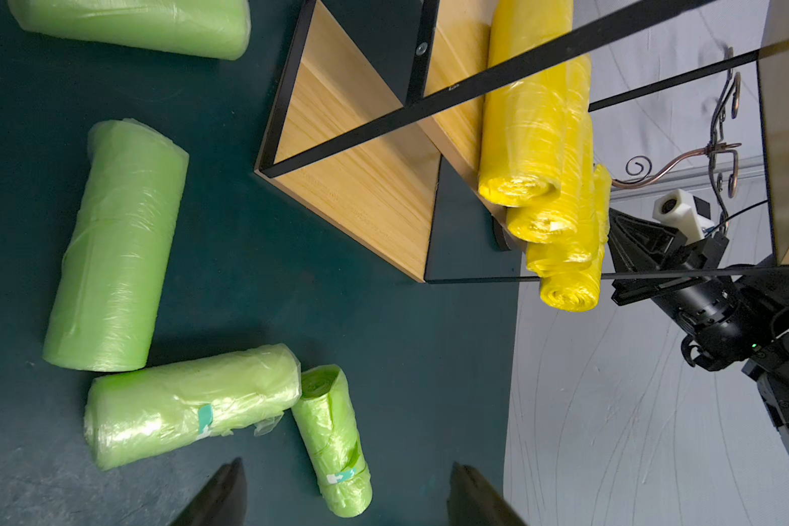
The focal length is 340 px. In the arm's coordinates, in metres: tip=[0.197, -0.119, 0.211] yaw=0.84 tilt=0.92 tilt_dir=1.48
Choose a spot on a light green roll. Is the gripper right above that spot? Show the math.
Light green roll: at (117, 253)
Going straight down, the gripper lands at: (157, 387)
Gap right in the image ≈ -0.021 m
Gap up in the image ≈ 0.075 m
Image right, in the arm's axes = (cos(yaw), sin(yaw)) = (cos(0.84), sin(0.84)) = (0.667, 0.745)
Image up, in the arm's axes = (-sin(yaw), cos(yaw)) = (-0.745, 0.667)
Move = gap right × image right + gap up × image up = -0.021 × (0.667, 0.745) + 0.075 × (-0.745, 0.667) = (-0.070, 0.034) m
Target = tip + move = (0.197, -0.119) + (-0.070, 0.034) = (0.127, -0.085) m
Distance to move = √((-0.070)² + 0.034²) = 0.078 m
Lined up (within 0.02 m)? 0.078 ≥ 0.02, so no
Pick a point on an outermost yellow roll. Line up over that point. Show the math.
Outermost yellow roll: at (524, 116)
Going straight down, the gripper lands at: (157, 387)
Gap right in the image ≈ 0.157 m
Gap up in the image ≈ 0.156 m
Image right, in the arm's axes = (cos(yaw), sin(yaw)) = (cos(0.84), sin(0.84)) = (0.667, 0.745)
Image up, in the arm's axes = (-sin(yaw), cos(yaw)) = (-0.745, 0.667)
Move = gap right × image right + gap up × image up = 0.157 × (0.667, 0.745) + 0.156 × (-0.745, 0.667) = (-0.012, 0.221) m
Target = tip + move = (0.197, -0.119) + (-0.012, 0.221) = (0.185, 0.102) m
Distance to move = √((-0.012)² + 0.221²) = 0.221 m
Lined up to begin with (within 0.02 m)? 0.221 ≥ 0.02, so no
